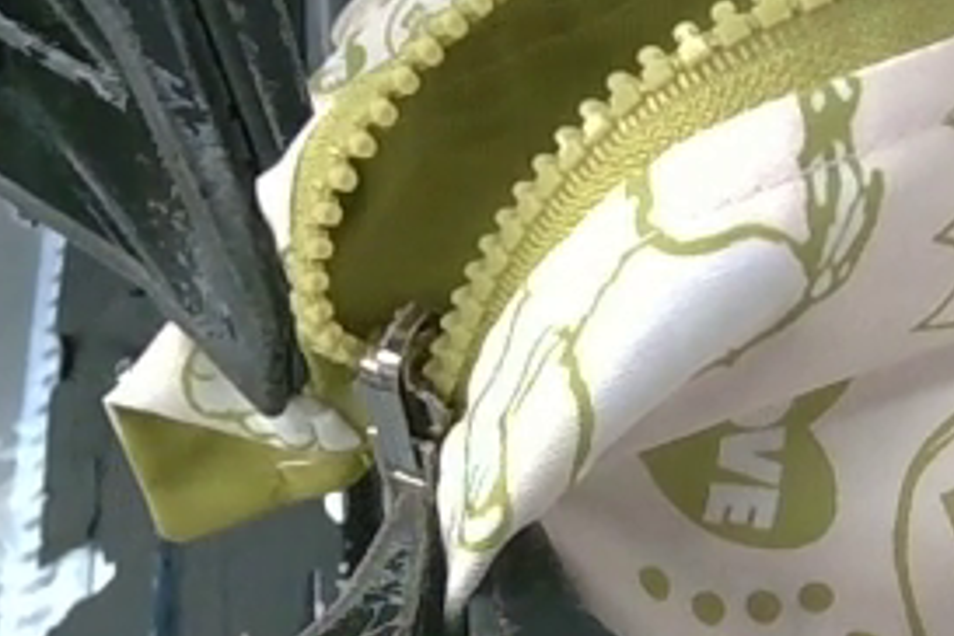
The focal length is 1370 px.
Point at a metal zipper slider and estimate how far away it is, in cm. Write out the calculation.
Pixel: (410, 421)
Endpoints: (392, 318), (412, 488)
Size in pixels = sqrt((412 - 392)**2 + (488 - 318)**2) = 171 px
Actual size ~ 1.7 cm
Distance from the camera = focal length * actual size / size in pixels = 1370 * 1.7 / 171 = 13.6 cm
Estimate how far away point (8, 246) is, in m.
0.502
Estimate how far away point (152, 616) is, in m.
0.372
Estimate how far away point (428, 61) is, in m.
0.140
